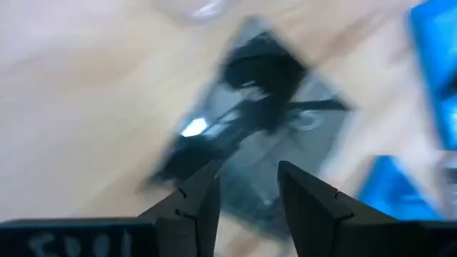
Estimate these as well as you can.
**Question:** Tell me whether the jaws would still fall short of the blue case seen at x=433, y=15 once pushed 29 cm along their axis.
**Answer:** no

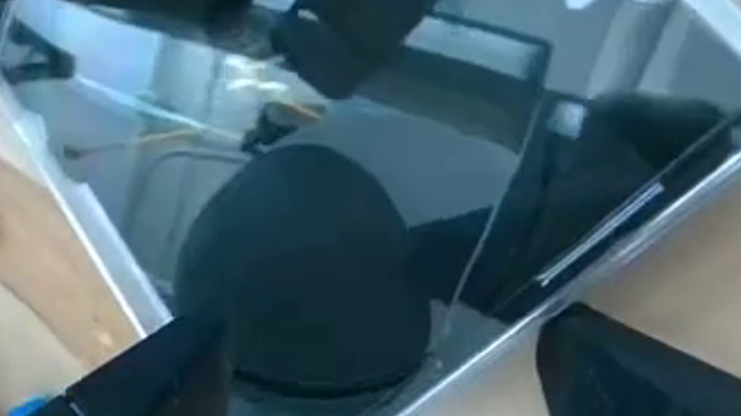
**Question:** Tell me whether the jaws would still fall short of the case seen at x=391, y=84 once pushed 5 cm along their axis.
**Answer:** no

